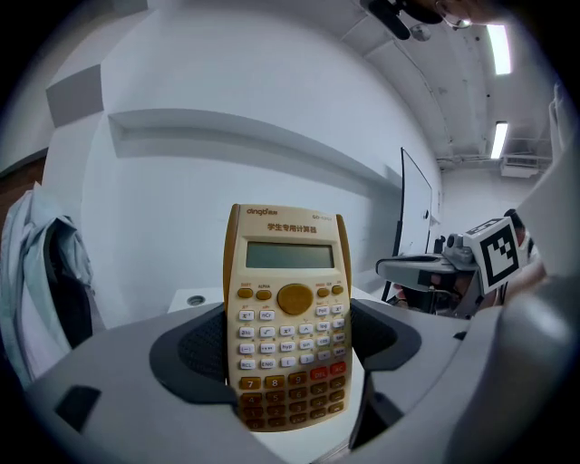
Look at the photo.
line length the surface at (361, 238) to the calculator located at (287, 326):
1.21 meters
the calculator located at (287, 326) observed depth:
0.08 meters
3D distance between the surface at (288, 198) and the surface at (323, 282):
0.70 meters
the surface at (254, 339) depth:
0.07 meters
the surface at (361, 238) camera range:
1.12 meters
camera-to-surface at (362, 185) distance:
1.06 meters
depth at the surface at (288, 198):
0.76 meters
